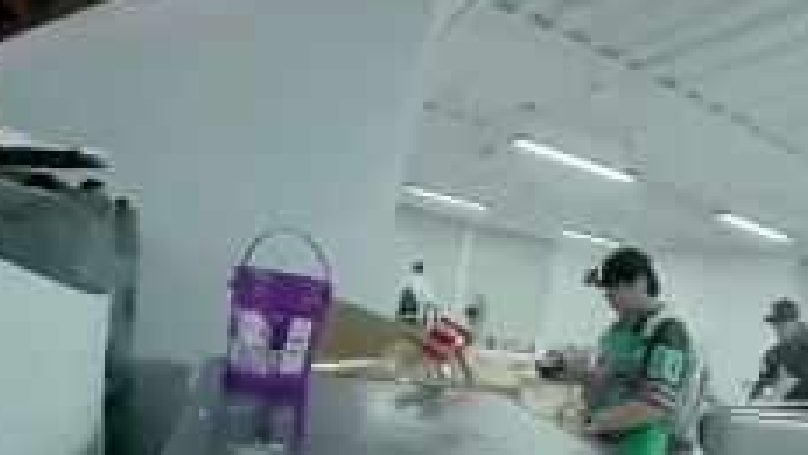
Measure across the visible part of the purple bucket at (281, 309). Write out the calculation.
Real size ≈ 13.6 cm
Edges: (233, 311), (324, 318)
Apparent size = √((324 - 233)² + (318 - 311)²) = 91 px
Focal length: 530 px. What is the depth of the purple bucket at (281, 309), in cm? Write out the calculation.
Distance = focal length × real size / apparent size = 530 × 13.6 / 91 = 79.2 cm
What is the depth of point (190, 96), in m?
1.566
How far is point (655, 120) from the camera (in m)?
3.796
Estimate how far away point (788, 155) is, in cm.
377.4
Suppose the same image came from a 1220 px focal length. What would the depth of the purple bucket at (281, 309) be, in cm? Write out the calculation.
Distance = focal length × real size / apparent size = 1220 × 13.6 / 91 = 182.3 cm
